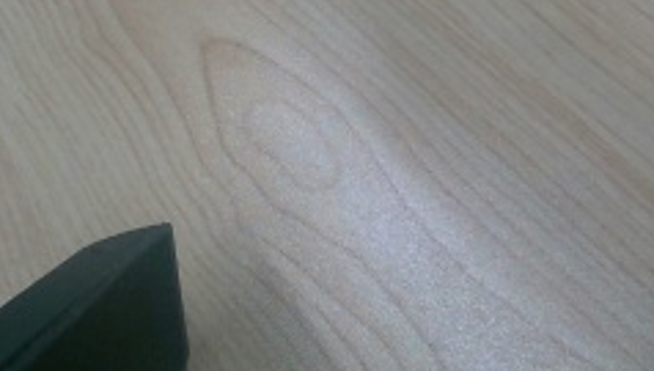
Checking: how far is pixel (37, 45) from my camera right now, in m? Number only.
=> 0.111
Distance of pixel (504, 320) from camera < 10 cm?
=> yep
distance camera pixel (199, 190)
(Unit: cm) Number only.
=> 9.2
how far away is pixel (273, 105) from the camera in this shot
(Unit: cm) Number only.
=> 9.8
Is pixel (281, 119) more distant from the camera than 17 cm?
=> nope
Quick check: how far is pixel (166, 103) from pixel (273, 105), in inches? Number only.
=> 0.7
